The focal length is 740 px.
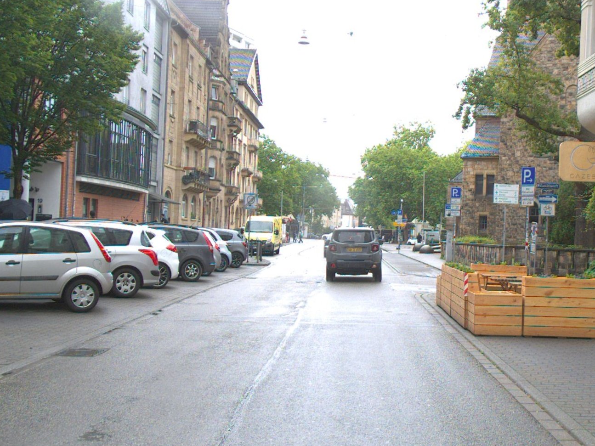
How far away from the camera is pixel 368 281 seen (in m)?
23.6

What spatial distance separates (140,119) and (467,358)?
38.0 m

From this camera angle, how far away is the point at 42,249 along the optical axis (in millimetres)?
13137

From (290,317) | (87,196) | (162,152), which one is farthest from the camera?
(162,152)

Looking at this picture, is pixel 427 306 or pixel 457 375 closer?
pixel 457 375

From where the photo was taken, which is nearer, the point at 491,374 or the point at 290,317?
the point at 491,374

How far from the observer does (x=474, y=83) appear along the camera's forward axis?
31.4m

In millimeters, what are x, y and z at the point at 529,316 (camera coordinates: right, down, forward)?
(3575, 1378, 11211)

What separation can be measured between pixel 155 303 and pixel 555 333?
810cm

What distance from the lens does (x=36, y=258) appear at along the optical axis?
1296cm

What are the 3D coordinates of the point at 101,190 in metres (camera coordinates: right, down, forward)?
(-10.87, -1.71, 42.28)

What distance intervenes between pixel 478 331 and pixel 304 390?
4.72 metres

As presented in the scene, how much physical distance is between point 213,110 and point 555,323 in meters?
62.4

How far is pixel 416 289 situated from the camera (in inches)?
814

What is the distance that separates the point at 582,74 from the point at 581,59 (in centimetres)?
42

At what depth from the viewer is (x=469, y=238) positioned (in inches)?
1670

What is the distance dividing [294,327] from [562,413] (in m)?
6.60

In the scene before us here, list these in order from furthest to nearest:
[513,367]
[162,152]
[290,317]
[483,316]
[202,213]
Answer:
[202,213] → [162,152] → [290,317] → [483,316] → [513,367]

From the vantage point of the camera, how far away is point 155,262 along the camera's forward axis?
643 inches

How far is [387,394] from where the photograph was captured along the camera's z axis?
23.7ft

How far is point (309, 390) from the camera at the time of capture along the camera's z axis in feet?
24.1

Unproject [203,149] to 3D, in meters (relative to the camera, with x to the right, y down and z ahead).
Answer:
(-8.19, -6.12, 65.77)

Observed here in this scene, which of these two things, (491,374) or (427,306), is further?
(427,306)
